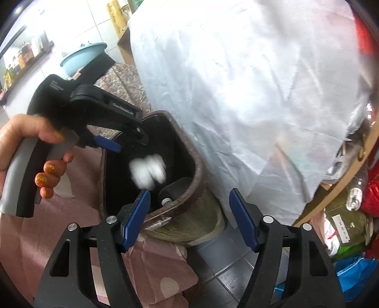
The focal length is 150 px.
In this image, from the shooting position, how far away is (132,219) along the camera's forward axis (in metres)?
0.078

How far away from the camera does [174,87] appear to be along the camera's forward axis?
1.153 feet

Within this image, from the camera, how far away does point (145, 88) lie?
56.4 cm

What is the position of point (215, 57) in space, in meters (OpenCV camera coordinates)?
(0.035, -0.133, 0.169)

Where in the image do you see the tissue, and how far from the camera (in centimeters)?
(147,172), 48.8 centimeters

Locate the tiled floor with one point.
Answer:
(227,275)

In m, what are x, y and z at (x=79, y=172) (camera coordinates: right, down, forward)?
(-0.233, 0.040, 0.241)

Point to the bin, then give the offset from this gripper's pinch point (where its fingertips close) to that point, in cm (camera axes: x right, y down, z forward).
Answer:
(196, 171), offset (0.9, -1.0, 8.6)

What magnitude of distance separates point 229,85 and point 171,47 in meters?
0.186

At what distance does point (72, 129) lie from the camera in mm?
117

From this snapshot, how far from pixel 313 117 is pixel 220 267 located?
0.676m

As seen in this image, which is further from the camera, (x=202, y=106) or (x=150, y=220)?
(x=202, y=106)

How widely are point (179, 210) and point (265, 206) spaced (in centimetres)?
15.8

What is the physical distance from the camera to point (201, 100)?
245 millimetres

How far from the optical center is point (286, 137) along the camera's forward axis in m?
0.137

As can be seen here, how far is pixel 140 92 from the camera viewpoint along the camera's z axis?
0.801m

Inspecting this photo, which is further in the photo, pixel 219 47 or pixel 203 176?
pixel 203 176

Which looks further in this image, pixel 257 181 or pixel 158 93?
pixel 158 93

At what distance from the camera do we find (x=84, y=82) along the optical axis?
110mm
